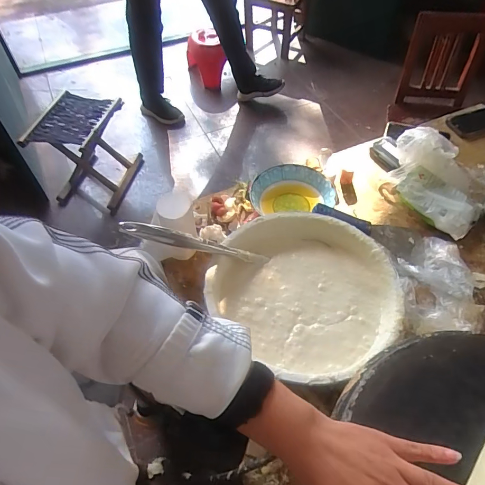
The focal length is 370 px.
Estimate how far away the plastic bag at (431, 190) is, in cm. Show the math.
Endpoints: (395, 142), (481, 215)
True size ≈ 23.2 cm
Apparent size = √((481 − 395)² + (215 − 142)²) = 113 px
Distance from the camera = focal length × true size / apparent size = 370 × 23.2 / 113 = 76.0 cm
